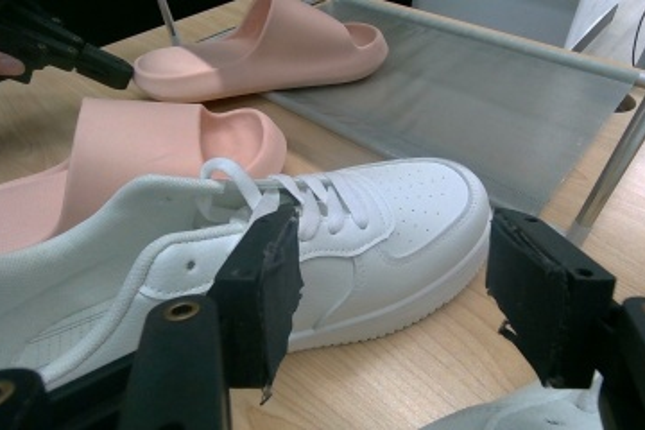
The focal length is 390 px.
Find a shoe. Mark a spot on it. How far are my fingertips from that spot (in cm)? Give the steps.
Where the fingertips would meet: pixel (392, 237), depth ≈ 11.2 cm
Shoe: pixel (291, 49), depth ≈ 37.8 cm
Ahead = object depth − fingertip depth = 37.8 − 11.2 = 26.6 cm
Right of the fingertips ≈ -7.7 cm
Down from the fingertips ≈ -16.7 cm
Straight-line distance = √(ahead² + right² + down²) = √(26.6² + (-7.7)² + (-16.7)²) = 32.3 cm
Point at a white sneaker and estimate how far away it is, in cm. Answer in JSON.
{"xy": [395, 223], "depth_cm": 19.6}
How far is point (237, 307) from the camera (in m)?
0.07
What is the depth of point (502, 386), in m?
0.20
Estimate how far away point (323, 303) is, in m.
0.18
